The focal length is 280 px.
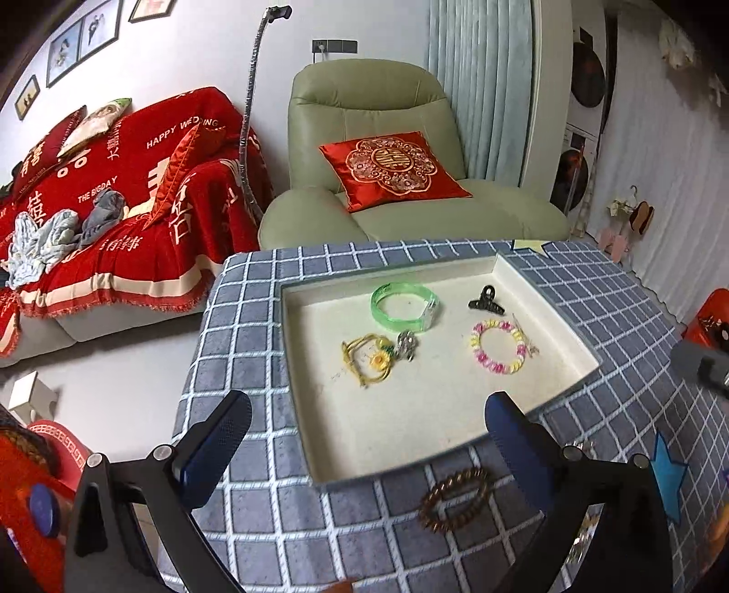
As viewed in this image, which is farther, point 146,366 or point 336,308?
point 146,366

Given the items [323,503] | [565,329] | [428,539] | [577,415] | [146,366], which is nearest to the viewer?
[428,539]

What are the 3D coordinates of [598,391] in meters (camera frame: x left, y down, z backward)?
(-0.252, 0.086, -0.221)

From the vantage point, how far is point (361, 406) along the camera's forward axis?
0.731 ft

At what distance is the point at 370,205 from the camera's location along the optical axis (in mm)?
795

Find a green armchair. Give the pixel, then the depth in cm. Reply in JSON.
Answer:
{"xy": [378, 150], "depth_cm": 85.4}

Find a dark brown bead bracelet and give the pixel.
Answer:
(455, 500)

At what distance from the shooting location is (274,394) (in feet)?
0.762

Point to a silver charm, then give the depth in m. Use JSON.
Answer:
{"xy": [407, 345], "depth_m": 0.264}

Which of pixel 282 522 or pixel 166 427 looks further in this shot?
pixel 166 427

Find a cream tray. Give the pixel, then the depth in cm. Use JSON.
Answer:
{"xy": [541, 320], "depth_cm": 29.4}

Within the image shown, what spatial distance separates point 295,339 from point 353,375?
7.2 centimetres

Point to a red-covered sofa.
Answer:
(136,182)

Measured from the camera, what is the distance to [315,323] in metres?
0.293

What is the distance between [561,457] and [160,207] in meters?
1.073

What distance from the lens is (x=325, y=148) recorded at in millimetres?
915

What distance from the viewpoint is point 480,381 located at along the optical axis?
0.239 meters

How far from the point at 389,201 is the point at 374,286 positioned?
0.563 m

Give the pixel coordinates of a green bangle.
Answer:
[403, 307]

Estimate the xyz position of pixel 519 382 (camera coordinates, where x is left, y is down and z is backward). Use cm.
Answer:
(-14.5, 6.7, -23.6)

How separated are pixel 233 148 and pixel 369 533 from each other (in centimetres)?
132.1

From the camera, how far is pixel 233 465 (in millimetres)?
180

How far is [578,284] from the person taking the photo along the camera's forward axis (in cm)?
36.7
